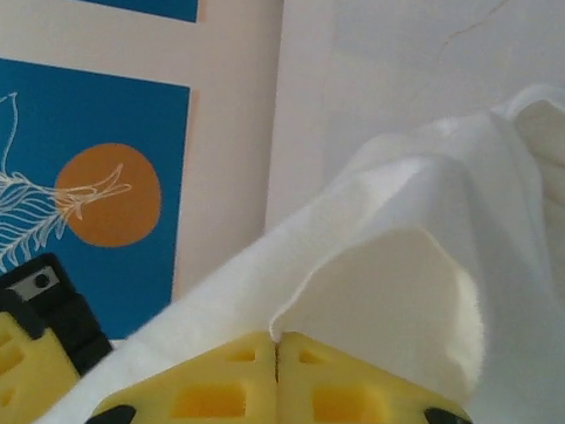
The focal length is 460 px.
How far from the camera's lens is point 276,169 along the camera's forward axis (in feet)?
2.300

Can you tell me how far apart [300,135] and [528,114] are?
17.00 inches

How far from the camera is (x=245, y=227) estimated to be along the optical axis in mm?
777

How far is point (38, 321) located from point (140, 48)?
2.137 feet

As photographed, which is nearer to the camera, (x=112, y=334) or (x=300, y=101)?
(x=300, y=101)

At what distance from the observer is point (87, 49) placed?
68.8 cm

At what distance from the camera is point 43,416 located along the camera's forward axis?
122mm

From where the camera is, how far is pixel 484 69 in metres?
0.309

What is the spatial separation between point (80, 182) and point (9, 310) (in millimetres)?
580

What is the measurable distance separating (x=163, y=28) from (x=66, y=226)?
0.348 metres

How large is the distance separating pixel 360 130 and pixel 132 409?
1.401ft

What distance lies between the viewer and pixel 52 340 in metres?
0.146

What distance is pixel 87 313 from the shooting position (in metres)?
0.206

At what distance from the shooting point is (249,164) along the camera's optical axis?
0.776 meters

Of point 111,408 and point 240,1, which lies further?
point 240,1

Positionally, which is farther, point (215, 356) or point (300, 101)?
point (300, 101)

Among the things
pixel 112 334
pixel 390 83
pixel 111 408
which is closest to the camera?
pixel 111 408

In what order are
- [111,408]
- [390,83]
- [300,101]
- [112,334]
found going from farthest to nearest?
[112,334]
[300,101]
[390,83]
[111,408]

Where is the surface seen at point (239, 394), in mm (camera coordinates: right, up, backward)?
(-7, -28, -73)

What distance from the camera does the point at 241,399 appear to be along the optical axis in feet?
0.240

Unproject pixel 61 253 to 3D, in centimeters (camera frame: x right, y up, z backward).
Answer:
(-33.3, -6.2, -68.6)

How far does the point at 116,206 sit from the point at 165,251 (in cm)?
10.4

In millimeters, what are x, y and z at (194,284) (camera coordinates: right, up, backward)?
(-143, -117, -753)
